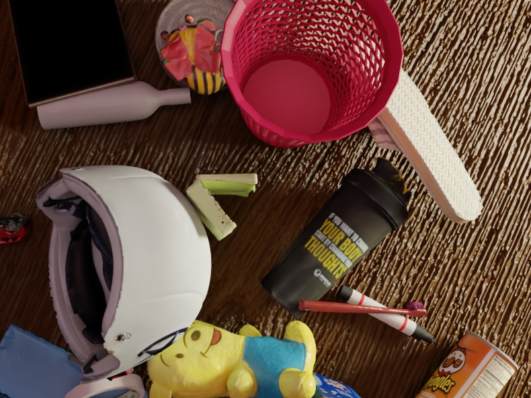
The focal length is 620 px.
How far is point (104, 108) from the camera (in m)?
0.79
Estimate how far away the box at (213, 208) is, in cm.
73.9
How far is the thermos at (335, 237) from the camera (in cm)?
78.9
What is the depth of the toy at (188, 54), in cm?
77.9
